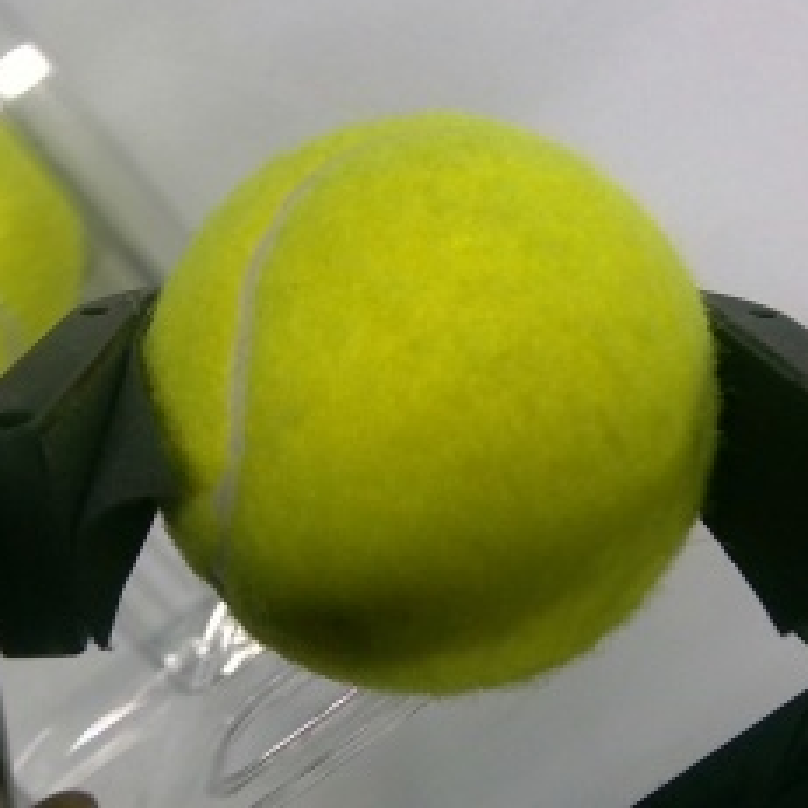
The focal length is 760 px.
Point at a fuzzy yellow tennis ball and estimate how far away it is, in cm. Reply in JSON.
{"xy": [431, 397], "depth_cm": 7.0}
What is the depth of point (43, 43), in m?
0.198
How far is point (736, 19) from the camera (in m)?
0.205
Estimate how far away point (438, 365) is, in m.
0.071
